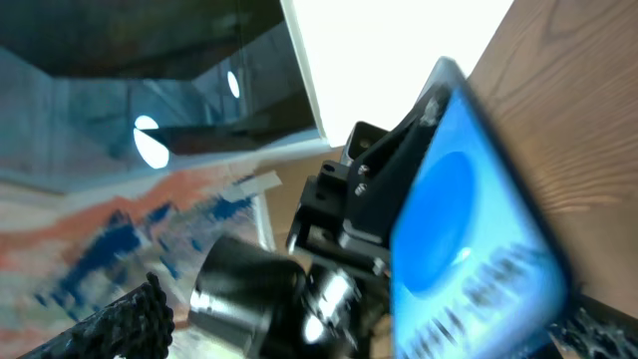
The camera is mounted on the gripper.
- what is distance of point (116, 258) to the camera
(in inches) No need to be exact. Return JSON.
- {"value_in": 37}
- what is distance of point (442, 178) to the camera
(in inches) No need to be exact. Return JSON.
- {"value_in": 5}
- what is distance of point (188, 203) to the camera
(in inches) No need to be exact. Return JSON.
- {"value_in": 39}
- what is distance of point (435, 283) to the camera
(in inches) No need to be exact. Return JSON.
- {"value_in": 4}
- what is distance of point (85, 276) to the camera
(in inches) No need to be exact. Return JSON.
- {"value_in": 37}
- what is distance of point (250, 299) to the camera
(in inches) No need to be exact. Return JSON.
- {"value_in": 9}
